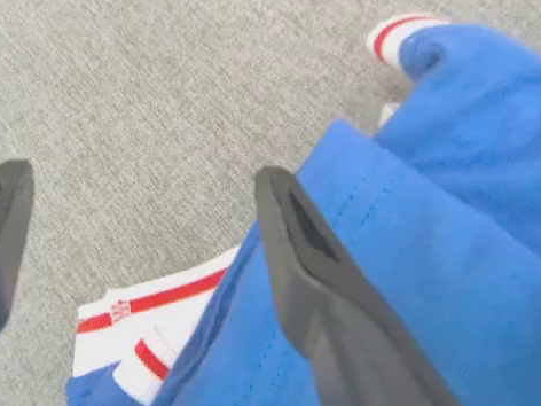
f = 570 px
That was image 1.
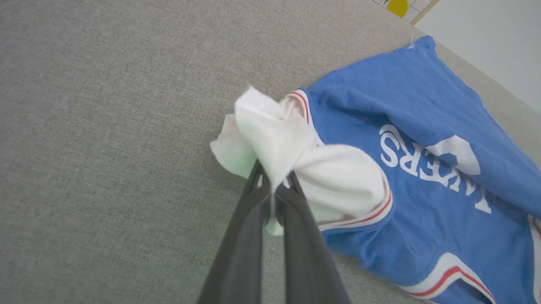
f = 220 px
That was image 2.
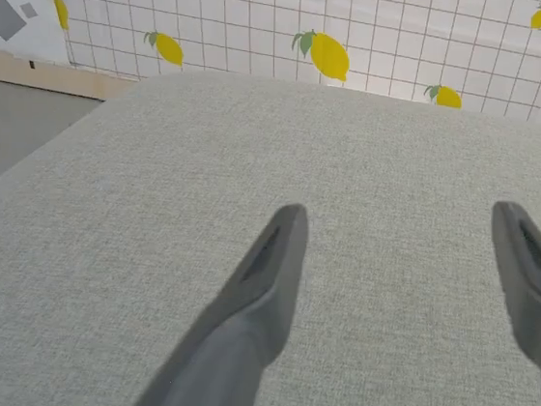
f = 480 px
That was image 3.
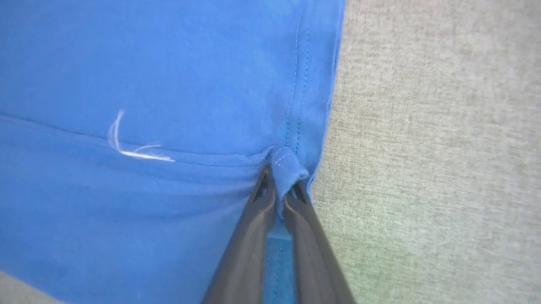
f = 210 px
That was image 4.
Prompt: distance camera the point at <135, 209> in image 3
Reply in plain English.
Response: Looking through the camera, the point at <135, 209> in image 3 is about 11.8 in away.

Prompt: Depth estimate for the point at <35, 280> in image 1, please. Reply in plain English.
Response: In camera coordinates, the point at <35, 280> in image 1 has a depth of 8.1 in.

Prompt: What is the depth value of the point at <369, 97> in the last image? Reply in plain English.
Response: The camera depth at the point at <369, 97> in the last image is 3.7 in.

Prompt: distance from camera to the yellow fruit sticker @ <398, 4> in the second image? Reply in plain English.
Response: The distance between the camera and the yellow fruit sticker @ <398, 4> in the second image comes out to 29.5 in.

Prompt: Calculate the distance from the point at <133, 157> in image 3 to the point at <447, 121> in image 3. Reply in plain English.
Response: The distance separating the point at <133, 157> in image 3 and the point at <447, 121> in image 3 is roughly 10.1 in.

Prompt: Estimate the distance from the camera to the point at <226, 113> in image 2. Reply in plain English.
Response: From the lens, the point at <226, 113> in image 2 is about 6.5 in away.

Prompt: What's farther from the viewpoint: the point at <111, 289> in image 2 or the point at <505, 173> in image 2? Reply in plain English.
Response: Of the point at <111, 289> in image 2 and the point at <505, 173> in image 2, the one with the larger depth is the point at <505, 173> in image 2.

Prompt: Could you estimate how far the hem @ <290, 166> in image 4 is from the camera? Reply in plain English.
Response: The estimated depth of the hem @ <290, 166> in image 4 from the camera is 3.4 in.

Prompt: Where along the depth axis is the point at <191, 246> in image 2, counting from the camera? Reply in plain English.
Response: The z-distance from the camera to the point at <191, 246> in image 2 is 5.4 in.

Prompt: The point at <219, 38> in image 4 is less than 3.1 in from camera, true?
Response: No

